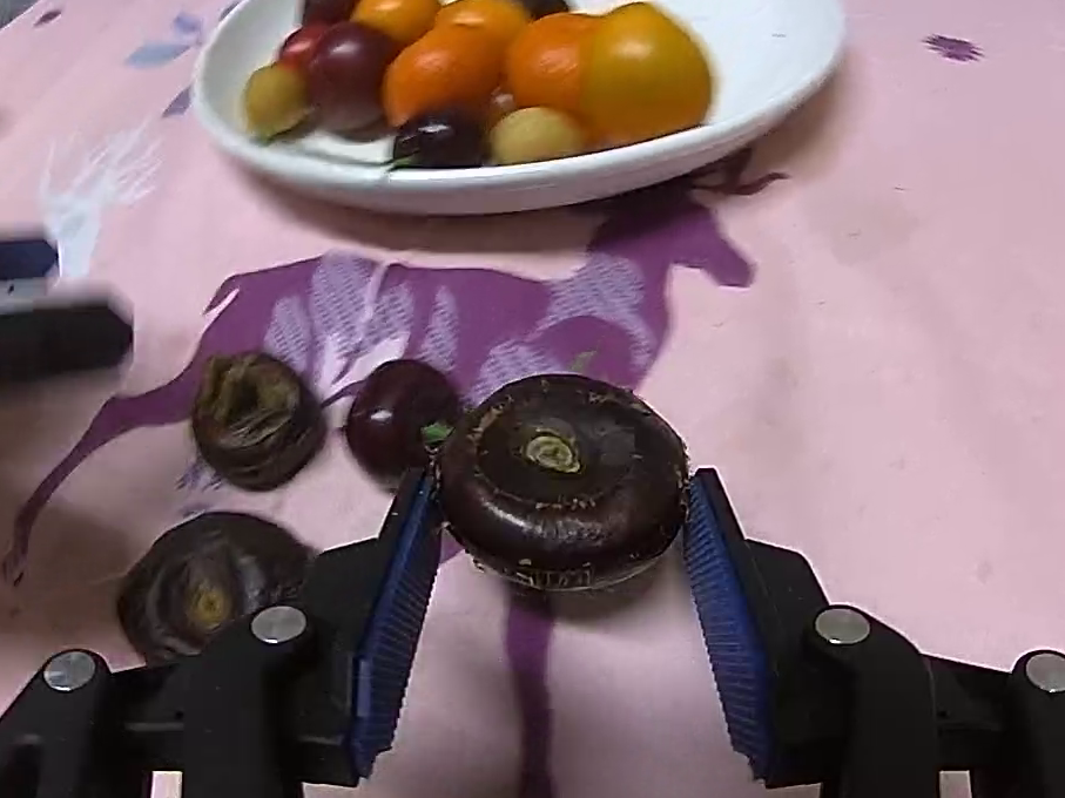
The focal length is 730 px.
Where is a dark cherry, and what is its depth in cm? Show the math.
Location: (405, 410)
Opposite edges: (363, 465), (435, 368)
Apparent size = sqrt((435 - 363)^2 + (465 - 368)^2) = 121 px
True size ≈ 2.7 cm
Distance from the camera = focal length * true size / apparent size = 730 * 2.7 / 121 = 16.3 cm
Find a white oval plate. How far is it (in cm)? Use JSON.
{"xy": [764, 13], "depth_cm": 28.6}
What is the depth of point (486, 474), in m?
0.12
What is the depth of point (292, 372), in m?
0.17
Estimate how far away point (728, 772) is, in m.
0.11
